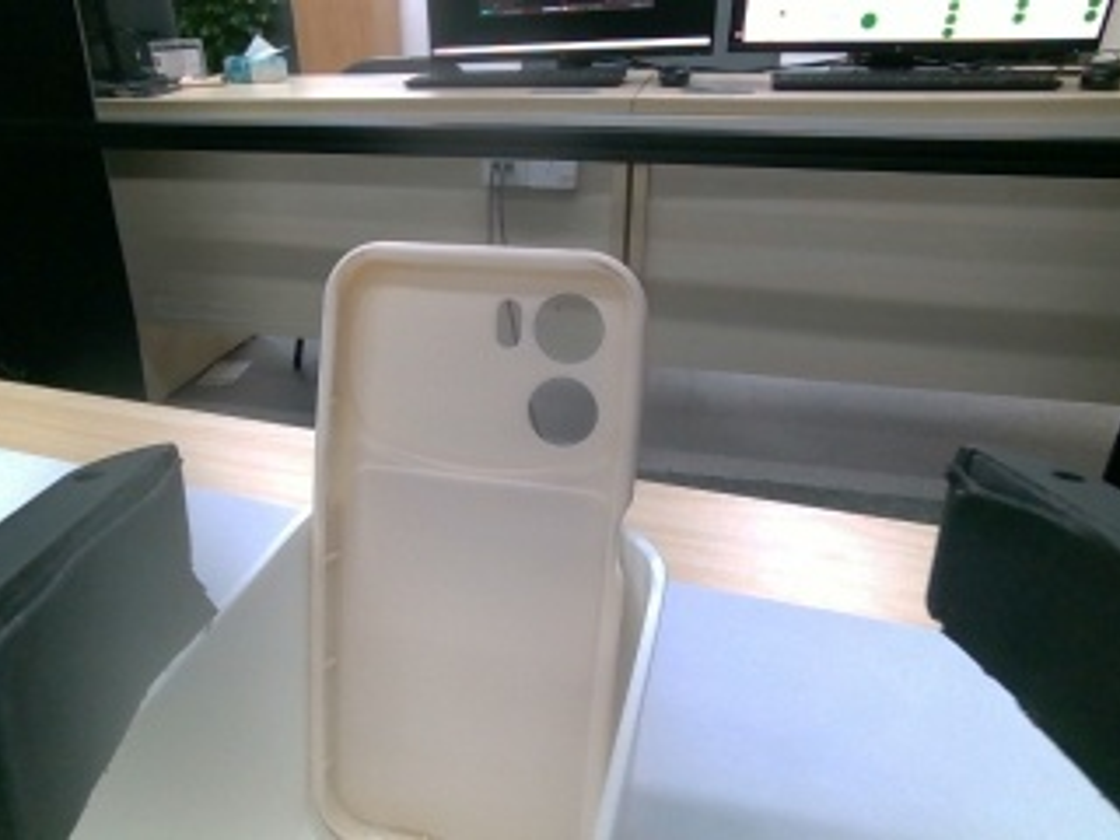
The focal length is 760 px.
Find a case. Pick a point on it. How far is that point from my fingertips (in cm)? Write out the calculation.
Where the fingertips would meet: pixel (548, 462), depth ≈ 11.2 cm
Case: pixel (481, 348), depth ≈ 19.6 cm
Ahead = object depth - fingertip depth = 19.6 - 11.2 = 8.4 cm
Right of the fingertips ≈ -1.1 cm
Down from the fingertips ≈ -2.5 cm
Distance = √(ahead² + right² + down²) = √(8.4² + (-1.1)² + (-2.5)²) = 8.8 cm
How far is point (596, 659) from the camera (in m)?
0.20
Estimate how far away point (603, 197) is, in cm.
135.1
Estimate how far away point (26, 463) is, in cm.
41.5
